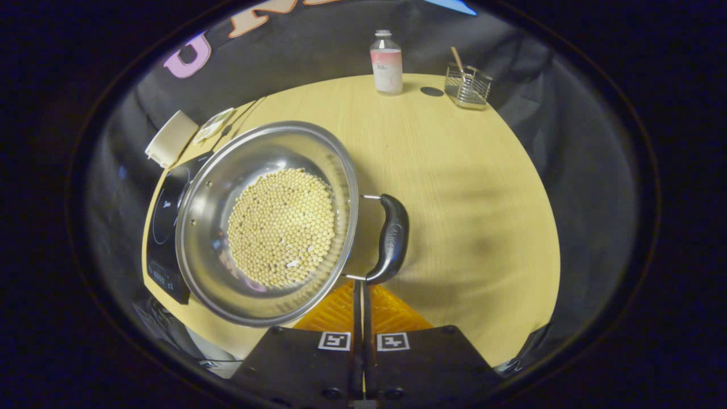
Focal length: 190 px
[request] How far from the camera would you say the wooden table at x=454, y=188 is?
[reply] 0.209m.
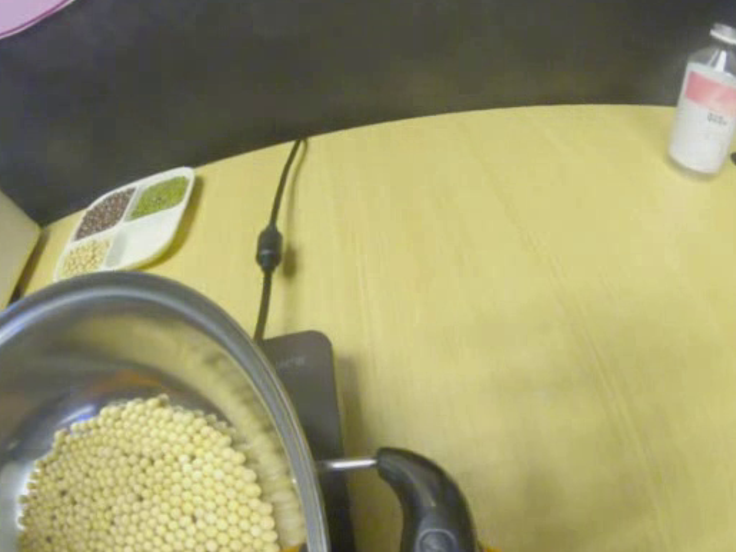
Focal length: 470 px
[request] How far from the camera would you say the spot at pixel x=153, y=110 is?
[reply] 0.408m.
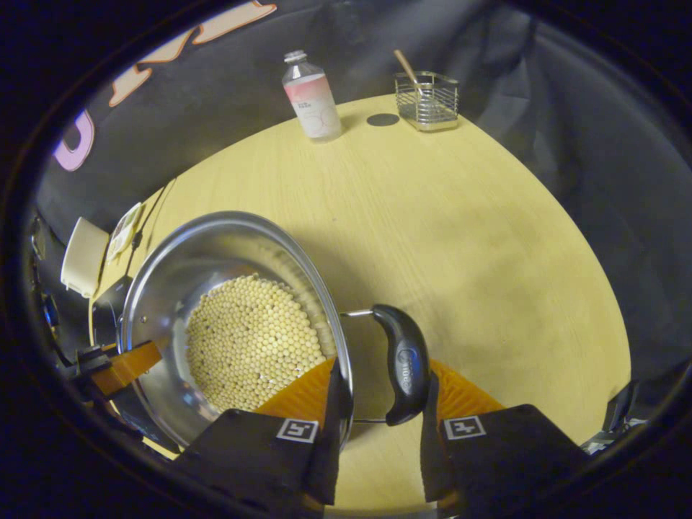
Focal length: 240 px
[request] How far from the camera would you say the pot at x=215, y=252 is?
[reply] 0.199m.
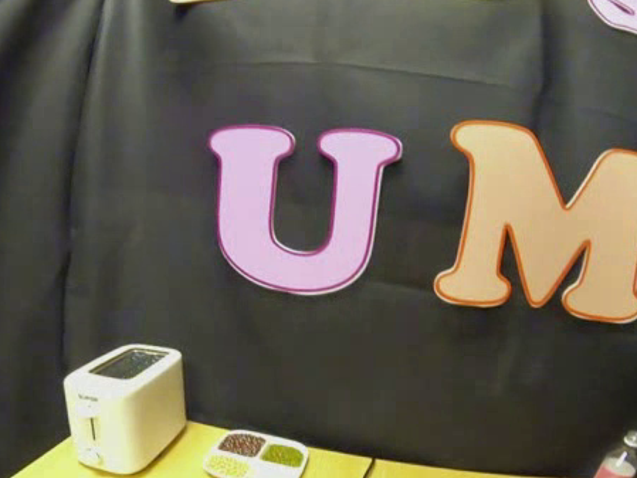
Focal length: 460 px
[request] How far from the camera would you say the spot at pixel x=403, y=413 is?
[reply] 0.689m.
